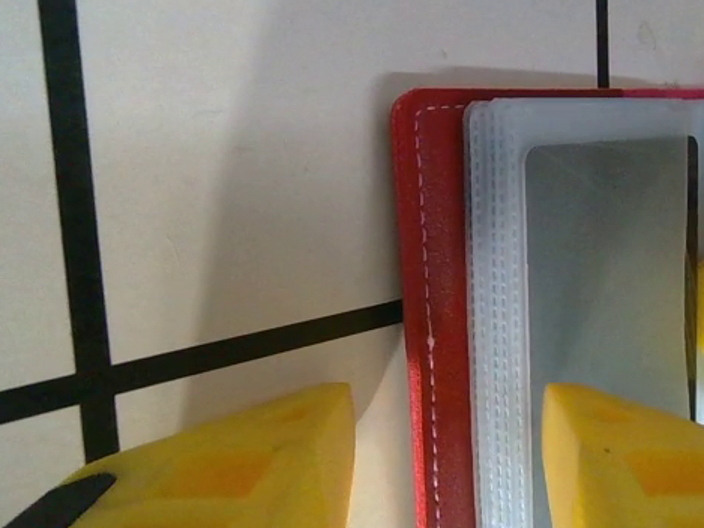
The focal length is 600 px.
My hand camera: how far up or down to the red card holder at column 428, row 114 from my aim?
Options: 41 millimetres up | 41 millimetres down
41 millimetres up

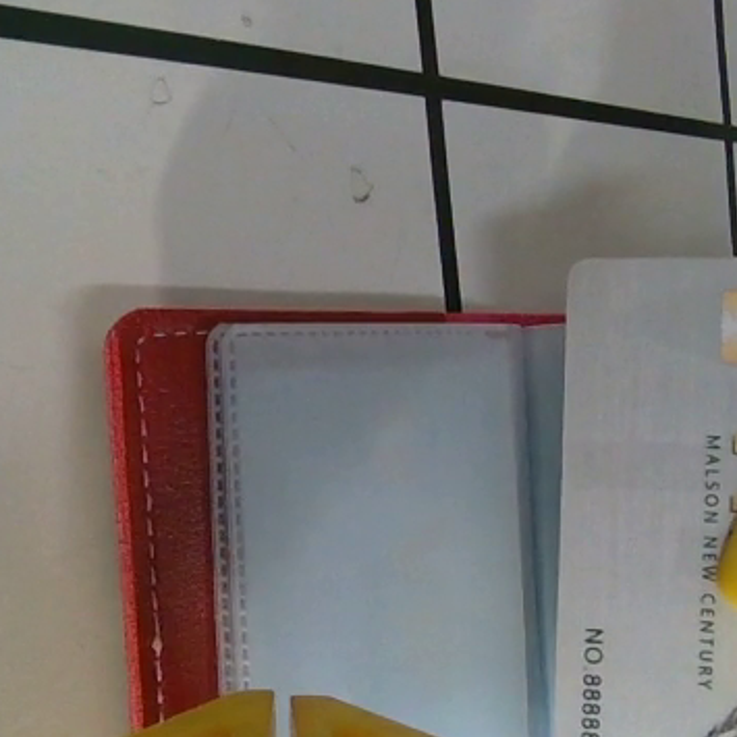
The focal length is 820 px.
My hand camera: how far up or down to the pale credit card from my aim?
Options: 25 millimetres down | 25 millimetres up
25 millimetres up

